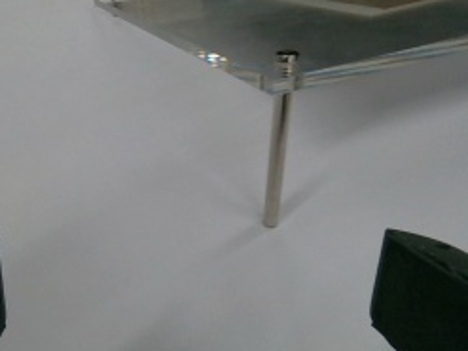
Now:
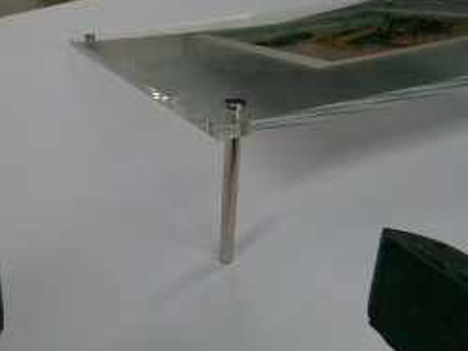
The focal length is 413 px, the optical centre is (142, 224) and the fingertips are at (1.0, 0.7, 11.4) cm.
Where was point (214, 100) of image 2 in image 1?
[263, 53]
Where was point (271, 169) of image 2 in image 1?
[316, 130]
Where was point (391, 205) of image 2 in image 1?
[444, 165]
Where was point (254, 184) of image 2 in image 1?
[300, 145]
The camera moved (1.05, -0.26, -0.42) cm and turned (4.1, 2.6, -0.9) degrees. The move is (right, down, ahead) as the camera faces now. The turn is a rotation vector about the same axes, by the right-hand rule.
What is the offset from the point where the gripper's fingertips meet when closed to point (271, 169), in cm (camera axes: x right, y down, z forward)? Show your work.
In image 1: (316, 130)
Lens distortion: small
Without the rotation = (316, 130) rotated by (-4.1, -2.6, 0.9) degrees = (293, 165)
Shift in x = 293 − 271 = 22 px
Pixels from centre = 293 − 142 = 151 px
Depth = (focal length × move right − pixels from centre × move ahead) ÷ shift = (413 × 1.05 − 151 × (-0.42)) ÷ 22 = (433.65 − (-63.42)) ÷ 22 = 497.07 ÷ 22 = 22.6 cm
Right of the camera = (x − centre x) × depth ÷ focal length = (271 − 142) × 22.6 ÷ 413 = 7.1 cm
Down from the camera = (y − centre y) × depth ÷ focal length = (169 − 224) × 22.6 ÷ 413 = -3.0 cm
Offset = (right, down, depth) − fingertips = (7.1, -3.0, 22.6) − (1.0, 0.7, 11.4) = (6.1, -3.7, 11.2) cm
If I closed now, would that point be between the fingertips? no
